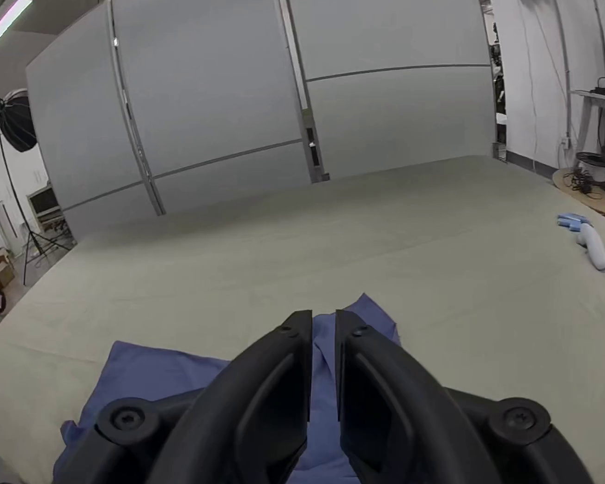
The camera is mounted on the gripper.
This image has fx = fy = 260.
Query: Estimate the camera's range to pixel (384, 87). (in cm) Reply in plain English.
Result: Somewhere near 117.7 centimetres.
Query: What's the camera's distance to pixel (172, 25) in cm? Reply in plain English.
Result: It's about 97.9 centimetres away.
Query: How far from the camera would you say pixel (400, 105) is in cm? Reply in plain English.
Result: About 122.5 centimetres.
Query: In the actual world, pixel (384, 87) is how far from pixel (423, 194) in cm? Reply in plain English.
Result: Roughly 79.7 centimetres in a straight line.
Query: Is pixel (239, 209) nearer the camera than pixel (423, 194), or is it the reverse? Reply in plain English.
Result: Pixel (423, 194) is in front.
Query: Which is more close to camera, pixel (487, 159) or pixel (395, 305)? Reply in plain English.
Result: Pixel (395, 305) is closer to the camera.
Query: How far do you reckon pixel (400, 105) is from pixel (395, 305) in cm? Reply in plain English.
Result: 122.6 centimetres or so.
